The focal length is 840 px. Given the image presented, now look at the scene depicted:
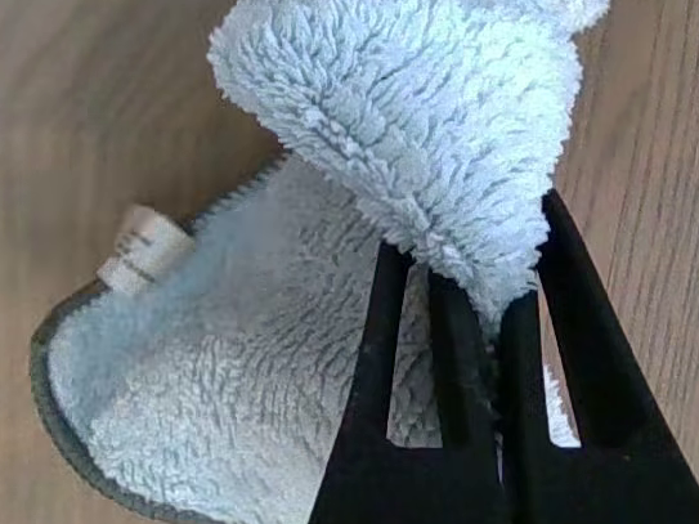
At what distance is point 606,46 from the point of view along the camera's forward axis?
0.249 metres

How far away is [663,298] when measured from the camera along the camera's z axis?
28.2cm

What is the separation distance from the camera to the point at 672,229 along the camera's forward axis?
274 mm

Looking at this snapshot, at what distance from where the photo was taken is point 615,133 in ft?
0.843

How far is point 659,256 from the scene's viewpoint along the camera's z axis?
275mm

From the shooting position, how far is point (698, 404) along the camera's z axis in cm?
30.1

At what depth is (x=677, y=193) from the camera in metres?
0.270

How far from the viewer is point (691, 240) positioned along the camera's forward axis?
0.277m
